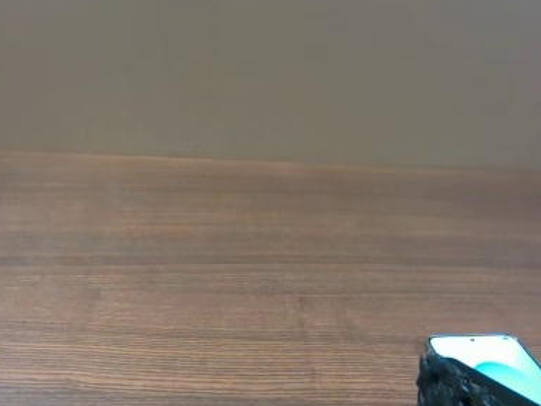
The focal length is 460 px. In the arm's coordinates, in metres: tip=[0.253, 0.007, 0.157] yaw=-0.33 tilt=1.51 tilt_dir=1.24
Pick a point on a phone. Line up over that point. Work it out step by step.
Phone: pixel (492, 354)
Going straight down, the gripper lands: below the image
Gap right in the image ~ 0.206 m
Gap up in the image ~ 0.169 m
Image right, in the arm's axes = (cos(yaw), sin(yaw)) = (cos(-0.33), sin(-0.33)) = (0.946, -0.324)
Image up, in the arm's axes = (-sin(yaw), cos(yaw)) = (0.324, 0.946)
Move = gap right * image right + gap up * image up = 0.206 * (0.946, -0.324) + 0.169 * (0.324, 0.946) = (0.250, 0.093) m
Target = tip + move = (0.253, 0.007) + (0.250, 0.093) = (0.503, 0.100) m
Length of the move = sqrt(0.250**2 + 0.093**2) = 0.267 m
Lined up before moving (within 0.02 m)? 0.267 >= 0.02, so no
